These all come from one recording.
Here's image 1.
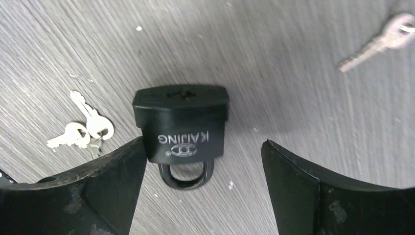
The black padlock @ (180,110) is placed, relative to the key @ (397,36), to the left in this shot.
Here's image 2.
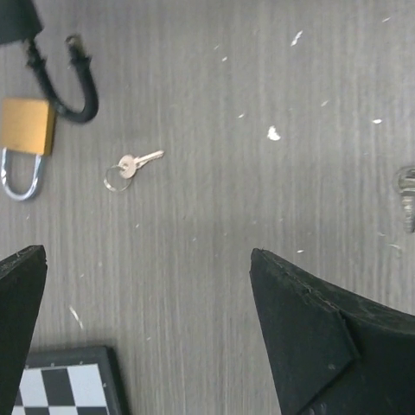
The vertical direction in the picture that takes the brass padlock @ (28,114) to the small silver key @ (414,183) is down.
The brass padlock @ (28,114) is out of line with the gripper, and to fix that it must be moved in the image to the right.
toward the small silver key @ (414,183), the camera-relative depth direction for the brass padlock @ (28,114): closer
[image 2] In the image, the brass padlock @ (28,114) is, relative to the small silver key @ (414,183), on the left.
